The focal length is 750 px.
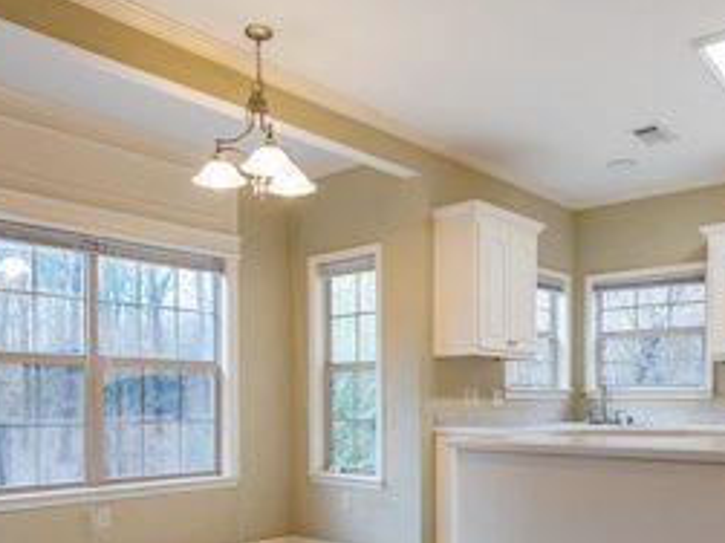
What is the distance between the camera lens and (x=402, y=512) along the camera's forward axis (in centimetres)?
459

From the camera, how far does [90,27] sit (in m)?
3.24

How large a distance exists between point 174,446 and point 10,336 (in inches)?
47.9

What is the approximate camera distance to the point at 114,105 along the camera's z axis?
4.33m

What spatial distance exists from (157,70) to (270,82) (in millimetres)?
649

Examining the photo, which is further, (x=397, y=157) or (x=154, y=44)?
(x=397, y=157)

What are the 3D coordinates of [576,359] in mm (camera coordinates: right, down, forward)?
(1752, 756, 6028)

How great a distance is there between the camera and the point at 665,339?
5.64 meters

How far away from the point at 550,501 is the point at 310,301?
114 inches

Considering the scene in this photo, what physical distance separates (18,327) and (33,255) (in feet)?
1.35

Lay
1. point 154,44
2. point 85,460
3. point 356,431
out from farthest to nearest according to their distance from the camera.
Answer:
point 356,431, point 85,460, point 154,44

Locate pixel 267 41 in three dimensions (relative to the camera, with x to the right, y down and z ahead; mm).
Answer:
(-427, -997, 3623)

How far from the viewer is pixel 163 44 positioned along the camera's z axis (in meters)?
3.47

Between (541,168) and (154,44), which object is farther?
(541,168)

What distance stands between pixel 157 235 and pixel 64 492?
1628 mm

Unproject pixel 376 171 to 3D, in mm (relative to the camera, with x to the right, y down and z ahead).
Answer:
(101, -605, 5091)

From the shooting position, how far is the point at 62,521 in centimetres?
404

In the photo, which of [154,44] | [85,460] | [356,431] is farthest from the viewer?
[356,431]

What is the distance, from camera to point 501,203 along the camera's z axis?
218 inches

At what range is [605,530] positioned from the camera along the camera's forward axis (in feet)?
8.46

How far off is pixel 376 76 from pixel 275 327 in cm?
209

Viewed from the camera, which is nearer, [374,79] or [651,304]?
[374,79]

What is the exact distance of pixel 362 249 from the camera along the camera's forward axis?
201 inches
